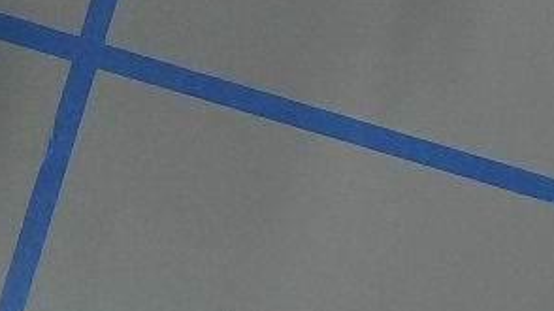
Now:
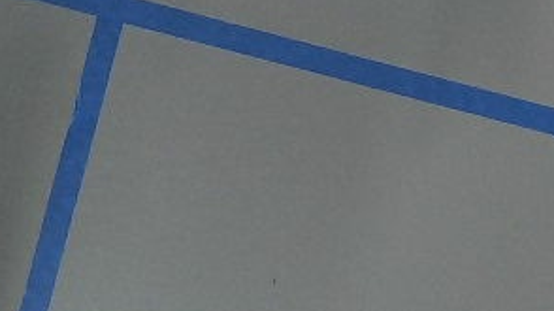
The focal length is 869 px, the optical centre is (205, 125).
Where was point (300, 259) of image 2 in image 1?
[254, 293]
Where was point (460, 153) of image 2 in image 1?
[403, 198]
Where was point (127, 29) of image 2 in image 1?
[99, 74]
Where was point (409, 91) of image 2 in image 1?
[359, 139]
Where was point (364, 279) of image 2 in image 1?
out of view
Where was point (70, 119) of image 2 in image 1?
[43, 157]
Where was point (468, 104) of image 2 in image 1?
[411, 153]
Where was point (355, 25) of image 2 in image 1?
[310, 77]
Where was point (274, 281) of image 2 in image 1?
out of view
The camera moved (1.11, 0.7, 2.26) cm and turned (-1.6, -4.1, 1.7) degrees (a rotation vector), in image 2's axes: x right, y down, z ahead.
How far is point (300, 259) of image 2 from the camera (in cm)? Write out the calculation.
Same point in image 1: (254, 293)
Lens distortion: small
Without the rotation = (254, 293) rotated by (1.6, 4.1, -1.7) degrees = (321, 267)
Shift in x = 321 - 300 = 21 px
Pixels from centre = 321 - 205 = 116 px
Depth = (focal length * move right - pixels from centre * move ahead) / shift = (869 * 1.11 - 116 * 2.26) / 21 = (964.59 - 262.16) / 21 = 702.43 / 21 = 33.4 cm
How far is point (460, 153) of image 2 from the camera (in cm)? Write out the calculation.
Same point in image 1: (403, 198)
Lens distortion: small
Without the rotation = (403, 198) rotated by (1.6, 4.1, -1.7) degrees = (471, 168)
Shift in y = 168 - 153 = 15 px
Pixels from centre = 168 - 125 = 43 px
Depth = (focal length * move down - pixels from centre * move ahead) / shift = (869 * 0.7 - 43 * 2.26) / 15 = (608.3 - 97.18) / 15 = 511.12 / 15 = 34.1 cm
